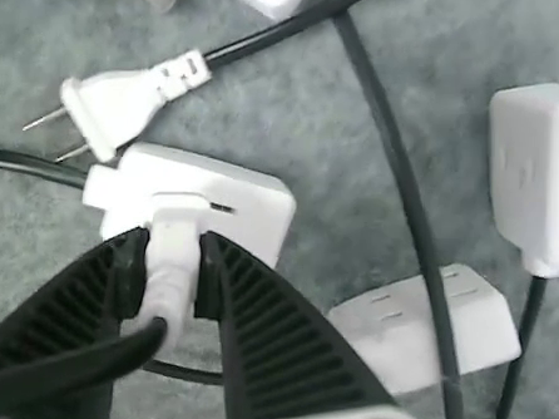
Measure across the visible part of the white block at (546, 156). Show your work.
Physical size ≈ 5.8 cm
Edge pixels: (546, 84), (546, 277)
Apparent size = 277 - 84 = 193 px
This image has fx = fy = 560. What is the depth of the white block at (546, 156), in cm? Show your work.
Distance = focal length * physical size / apparent size = 560 * 5.8 / 193 = 16.8 cm
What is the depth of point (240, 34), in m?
0.17
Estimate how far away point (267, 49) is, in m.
0.17
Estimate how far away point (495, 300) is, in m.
0.16
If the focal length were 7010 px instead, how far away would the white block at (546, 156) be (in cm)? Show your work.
Distance = focal length * physical size / apparent size = 7010 * 5.8 / 193 = 210.7 cm
